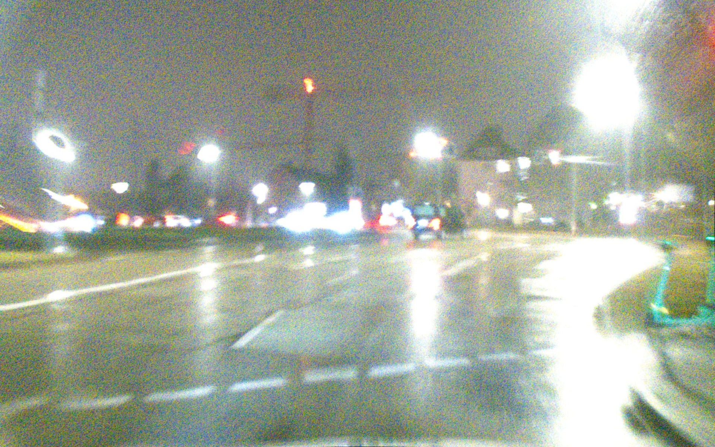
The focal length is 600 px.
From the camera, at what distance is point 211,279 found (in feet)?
43.6

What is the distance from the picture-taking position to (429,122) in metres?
45.6

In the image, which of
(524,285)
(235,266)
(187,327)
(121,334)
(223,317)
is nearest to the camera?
(121,334)

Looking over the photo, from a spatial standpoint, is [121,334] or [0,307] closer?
[121,334]

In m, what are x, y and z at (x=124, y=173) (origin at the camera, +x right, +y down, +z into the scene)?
(-10.92, -2.02, 27.52)

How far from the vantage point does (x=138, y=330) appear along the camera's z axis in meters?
7.57

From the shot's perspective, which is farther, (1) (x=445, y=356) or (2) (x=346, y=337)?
(2) (x=346, y=337)

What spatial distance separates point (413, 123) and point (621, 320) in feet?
126

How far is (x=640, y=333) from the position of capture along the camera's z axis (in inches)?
308

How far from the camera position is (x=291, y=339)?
725 centimetres

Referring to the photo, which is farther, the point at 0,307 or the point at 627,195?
the point at 627,195

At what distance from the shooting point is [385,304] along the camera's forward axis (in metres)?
10.1

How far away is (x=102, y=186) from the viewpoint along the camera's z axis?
27.2 meters

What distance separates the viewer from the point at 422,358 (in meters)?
6.47

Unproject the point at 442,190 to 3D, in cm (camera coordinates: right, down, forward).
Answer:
(606, -212, 4600)

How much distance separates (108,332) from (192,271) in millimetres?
7199

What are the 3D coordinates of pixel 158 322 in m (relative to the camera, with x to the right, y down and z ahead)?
(-2.76, 1.32, 8.10)

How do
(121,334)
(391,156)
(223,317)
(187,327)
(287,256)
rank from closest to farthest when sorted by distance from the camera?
(121,334) → (187,327) → (223,317) → (287,256) → (391,156)

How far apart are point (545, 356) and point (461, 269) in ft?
30.5

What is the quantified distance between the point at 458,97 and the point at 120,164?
2612cm

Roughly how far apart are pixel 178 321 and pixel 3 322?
2245 millimetres

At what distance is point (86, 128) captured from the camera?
26.9 metres

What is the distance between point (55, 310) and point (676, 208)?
3860 cm
